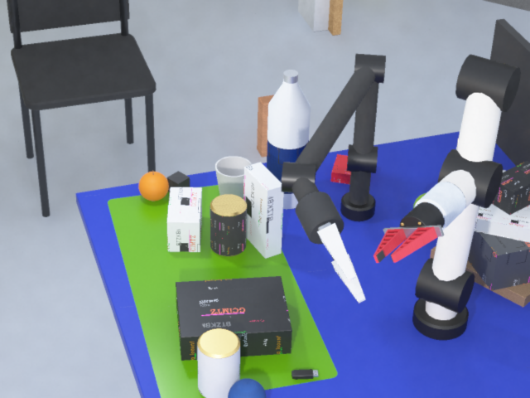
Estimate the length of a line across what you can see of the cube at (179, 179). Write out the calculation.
Actual span ≈ 4.7 cm
Edges: (168, 183), (189, 177)
Span in pixels = √((189 - 168)² + (183 - 177)²) = 22 px
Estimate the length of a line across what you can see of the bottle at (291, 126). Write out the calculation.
Actual span ≈ 8.6 cm
Edges: (267, 125), (309, 127)
Span in pixels = √((309 - 267)² + (127 - 125)²) = 42 px
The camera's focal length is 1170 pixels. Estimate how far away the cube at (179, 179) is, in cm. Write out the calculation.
Depth = focal length · actual span / span in pixels = 1170 · 4.7 / 22 = 250.0 cm
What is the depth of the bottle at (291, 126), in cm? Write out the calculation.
Depth = focal length · actual span / span in pixels = 1170 · 8.6 / 42 = 239.6 cm
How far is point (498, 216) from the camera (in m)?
2.28
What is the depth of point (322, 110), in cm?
469.0
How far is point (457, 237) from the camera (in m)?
2.11
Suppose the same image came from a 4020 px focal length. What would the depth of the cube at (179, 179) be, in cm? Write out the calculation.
Depth = focal length · actual span / span in pixels = 4020 · 4.7 / 22 = 858.8 cm
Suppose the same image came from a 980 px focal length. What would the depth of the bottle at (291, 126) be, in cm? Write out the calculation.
Depth = focal length · actual span / span in pixels = 980 · 8.6 / 42 = 200.7 cm
